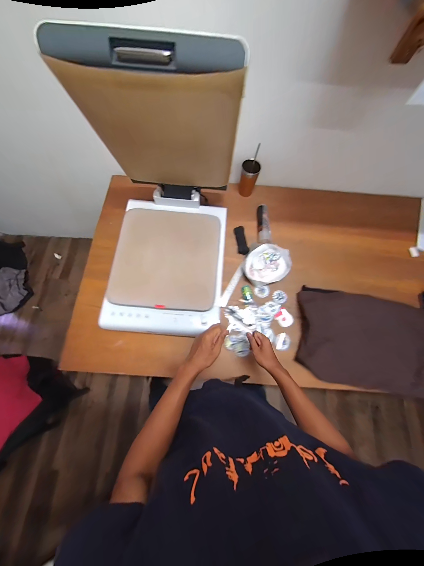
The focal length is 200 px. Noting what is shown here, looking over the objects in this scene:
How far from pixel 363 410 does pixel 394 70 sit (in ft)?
6.07

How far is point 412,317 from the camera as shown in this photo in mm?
789

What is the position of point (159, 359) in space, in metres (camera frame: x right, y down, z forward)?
(-0.197, 0.285, 0.732)

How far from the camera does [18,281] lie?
1614 mm

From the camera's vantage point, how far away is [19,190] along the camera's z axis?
1.69 m

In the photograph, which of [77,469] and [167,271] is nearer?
[167,271]

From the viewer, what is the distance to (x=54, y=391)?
1.31 metres

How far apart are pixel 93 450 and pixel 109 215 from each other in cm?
153.4

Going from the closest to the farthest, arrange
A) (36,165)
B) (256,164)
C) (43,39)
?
(43,39), (256,164), (36,165)

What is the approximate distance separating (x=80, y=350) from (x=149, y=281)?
365mm

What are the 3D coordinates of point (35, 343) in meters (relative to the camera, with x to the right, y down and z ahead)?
(-1.300, 0.443, 1.449)

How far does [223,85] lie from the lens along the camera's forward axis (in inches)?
16.59

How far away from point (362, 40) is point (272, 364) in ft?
3.36

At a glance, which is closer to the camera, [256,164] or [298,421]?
[298,421]

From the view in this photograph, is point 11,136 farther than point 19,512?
Yes

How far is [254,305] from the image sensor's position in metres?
0.81

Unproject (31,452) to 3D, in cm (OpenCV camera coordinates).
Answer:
(-115.0, 107.9, 124.8)

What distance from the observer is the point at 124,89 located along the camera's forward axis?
43.4cm

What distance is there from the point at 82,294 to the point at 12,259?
1593mm

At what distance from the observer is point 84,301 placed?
771mm

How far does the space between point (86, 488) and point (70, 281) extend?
1.42 m

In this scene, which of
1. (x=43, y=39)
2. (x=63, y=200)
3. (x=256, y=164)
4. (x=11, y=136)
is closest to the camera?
(x=43, y=39)

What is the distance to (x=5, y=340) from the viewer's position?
4.863ft
